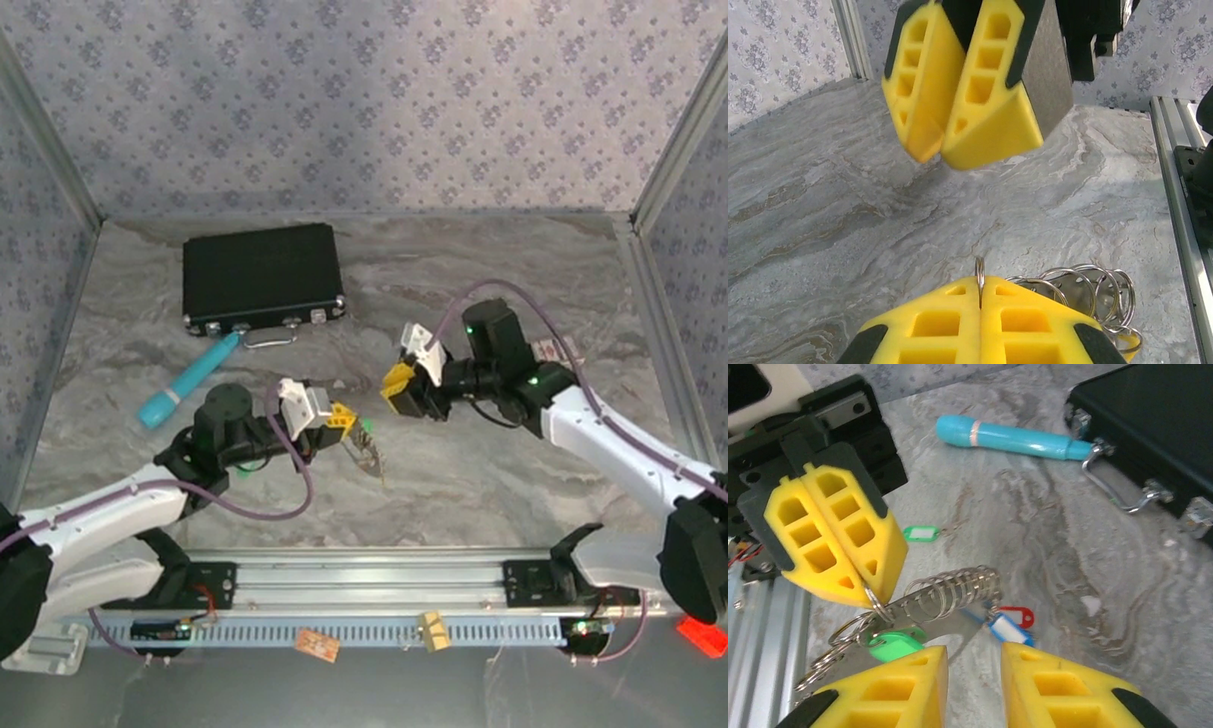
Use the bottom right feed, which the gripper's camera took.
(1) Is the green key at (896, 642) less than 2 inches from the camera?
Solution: No.
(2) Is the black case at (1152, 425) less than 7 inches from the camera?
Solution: No.
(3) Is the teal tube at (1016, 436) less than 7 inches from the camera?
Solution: No.
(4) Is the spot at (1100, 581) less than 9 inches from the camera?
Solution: No.
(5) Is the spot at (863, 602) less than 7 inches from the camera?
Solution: Yes.
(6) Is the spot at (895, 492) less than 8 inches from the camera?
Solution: No.
